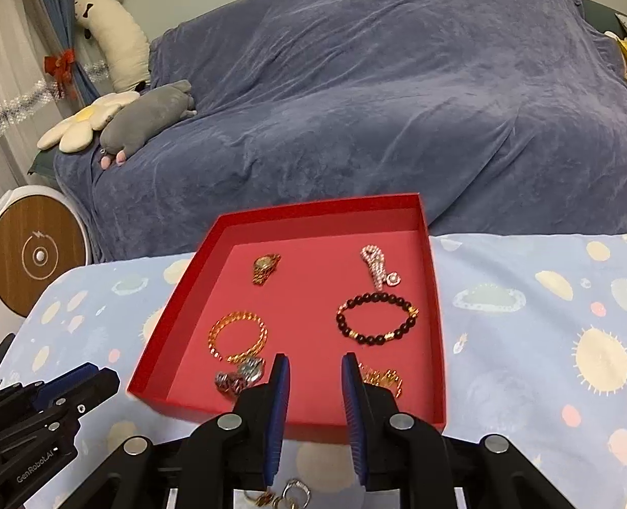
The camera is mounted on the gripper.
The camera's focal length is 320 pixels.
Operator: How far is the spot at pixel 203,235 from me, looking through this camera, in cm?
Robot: The depth is 96.0 centimeters.
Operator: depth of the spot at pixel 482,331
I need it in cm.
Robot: Its depth is about 23.1 centimeters.
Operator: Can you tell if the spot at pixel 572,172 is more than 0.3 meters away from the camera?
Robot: Yes.
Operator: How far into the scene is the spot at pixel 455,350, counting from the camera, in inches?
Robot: Roughly 8.9 inches.
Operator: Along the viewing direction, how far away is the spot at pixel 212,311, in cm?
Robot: Its depth is about 32.3 centimeters.
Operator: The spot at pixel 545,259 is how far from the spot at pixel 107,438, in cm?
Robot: I'd say 49.1 centimeters.
